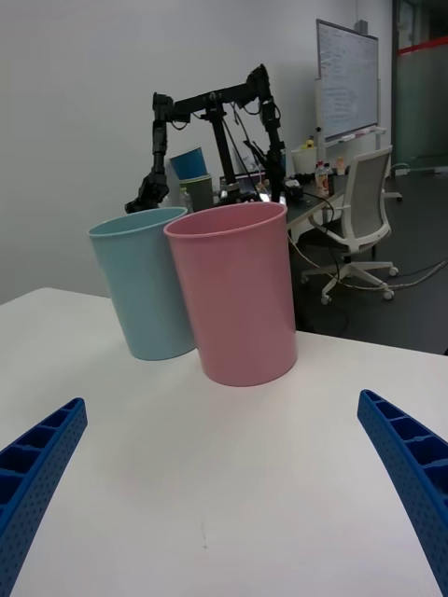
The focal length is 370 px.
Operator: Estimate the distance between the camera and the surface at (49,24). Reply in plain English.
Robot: I'd say 1.517 m.
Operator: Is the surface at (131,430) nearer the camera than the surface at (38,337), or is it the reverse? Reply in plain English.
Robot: The surface at (131,430), by the look of it.
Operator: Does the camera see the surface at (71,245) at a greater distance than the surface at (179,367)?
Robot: Yes
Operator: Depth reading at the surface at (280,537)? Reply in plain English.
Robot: 0.313 m or so.
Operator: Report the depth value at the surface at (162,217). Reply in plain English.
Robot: Roughly 0.651 m.
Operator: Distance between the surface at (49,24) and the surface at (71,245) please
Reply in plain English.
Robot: Roughly 0.920 m in a straight line.
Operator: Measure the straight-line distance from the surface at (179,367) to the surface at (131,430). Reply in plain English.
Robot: Roughly 0.140 m in a straight line.
